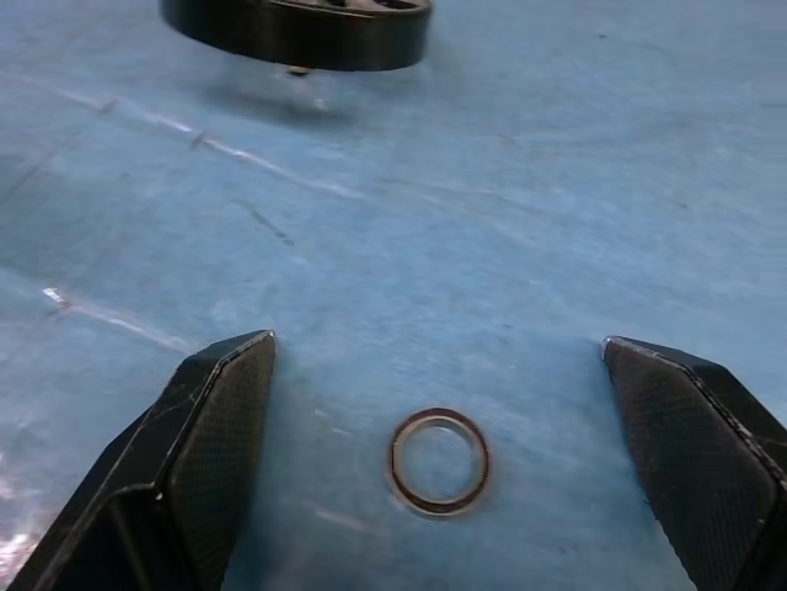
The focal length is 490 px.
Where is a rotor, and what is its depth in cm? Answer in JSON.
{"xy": [295, 31], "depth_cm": 12.9}
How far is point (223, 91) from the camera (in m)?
0.16
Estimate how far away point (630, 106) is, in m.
0.17
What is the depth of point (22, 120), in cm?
14.9
